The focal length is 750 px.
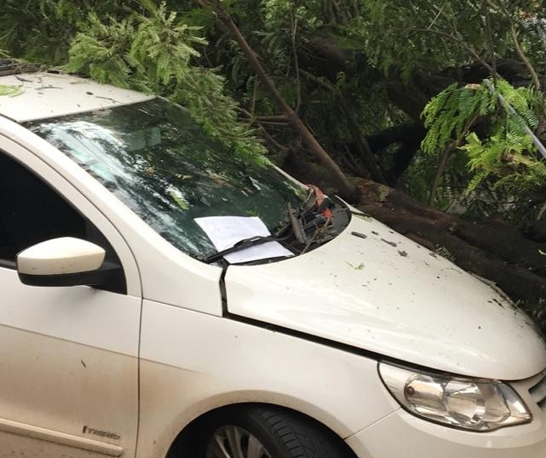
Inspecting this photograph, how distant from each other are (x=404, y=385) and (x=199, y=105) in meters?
1.85

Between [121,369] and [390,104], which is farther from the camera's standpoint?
[390,104]

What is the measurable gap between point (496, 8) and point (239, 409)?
8.69 ft

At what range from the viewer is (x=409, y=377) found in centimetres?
242

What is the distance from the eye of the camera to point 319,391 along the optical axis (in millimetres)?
2387

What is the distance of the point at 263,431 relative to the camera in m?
2.45

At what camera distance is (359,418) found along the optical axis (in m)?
2.37

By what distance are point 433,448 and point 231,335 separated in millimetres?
736

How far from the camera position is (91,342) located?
102 inches

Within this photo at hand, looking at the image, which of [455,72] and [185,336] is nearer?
[185,336]

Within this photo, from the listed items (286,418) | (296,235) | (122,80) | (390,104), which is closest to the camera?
(286,418)

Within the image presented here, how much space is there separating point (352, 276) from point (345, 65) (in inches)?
106

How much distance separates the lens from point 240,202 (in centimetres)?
320

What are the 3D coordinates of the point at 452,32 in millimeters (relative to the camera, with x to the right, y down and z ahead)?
(968, -1058, 4088)

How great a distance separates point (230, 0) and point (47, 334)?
3.04 metres

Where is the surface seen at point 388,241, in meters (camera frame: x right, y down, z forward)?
(0.52, 0.06, 3.38)

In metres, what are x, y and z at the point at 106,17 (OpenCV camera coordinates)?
(-1.00, -1.27, 4.49)

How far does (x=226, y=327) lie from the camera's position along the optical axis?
98.3 inches

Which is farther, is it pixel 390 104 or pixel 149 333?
pixel 390 104

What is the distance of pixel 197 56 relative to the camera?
12.7 ft

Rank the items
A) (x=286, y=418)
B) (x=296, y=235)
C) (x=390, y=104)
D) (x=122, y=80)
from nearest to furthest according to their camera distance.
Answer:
(x=286, y=418)
(x=296, y=235)
(x=122, y=80)
(x=390, y=104)

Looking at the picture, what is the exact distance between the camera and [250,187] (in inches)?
133

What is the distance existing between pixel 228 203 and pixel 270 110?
1978 millimetres
